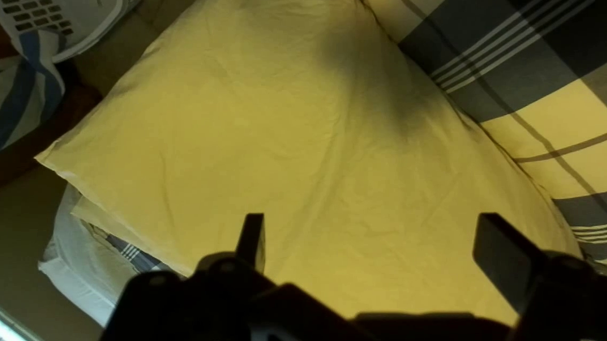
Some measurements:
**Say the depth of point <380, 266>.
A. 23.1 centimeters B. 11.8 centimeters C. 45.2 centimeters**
C.

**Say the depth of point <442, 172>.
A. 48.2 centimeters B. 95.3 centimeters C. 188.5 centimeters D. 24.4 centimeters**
A.

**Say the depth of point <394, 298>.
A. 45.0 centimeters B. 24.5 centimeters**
A.

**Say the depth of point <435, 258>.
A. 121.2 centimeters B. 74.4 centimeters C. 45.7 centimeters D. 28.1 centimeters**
C.

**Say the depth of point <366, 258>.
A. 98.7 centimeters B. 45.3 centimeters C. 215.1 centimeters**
B.

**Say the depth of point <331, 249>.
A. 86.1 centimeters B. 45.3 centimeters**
B.

